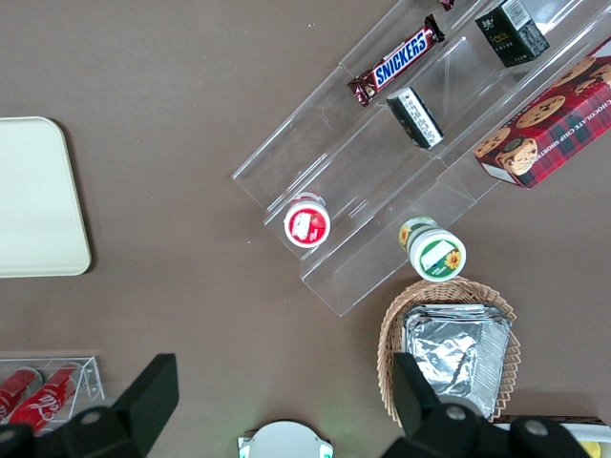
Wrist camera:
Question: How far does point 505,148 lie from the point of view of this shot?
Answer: 39.2 cm

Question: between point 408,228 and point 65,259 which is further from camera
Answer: point 65,259

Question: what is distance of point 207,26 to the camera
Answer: 53.2 cm

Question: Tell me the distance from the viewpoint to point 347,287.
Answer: 54.1 cm

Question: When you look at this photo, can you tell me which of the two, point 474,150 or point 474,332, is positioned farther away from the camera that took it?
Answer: point 474,332

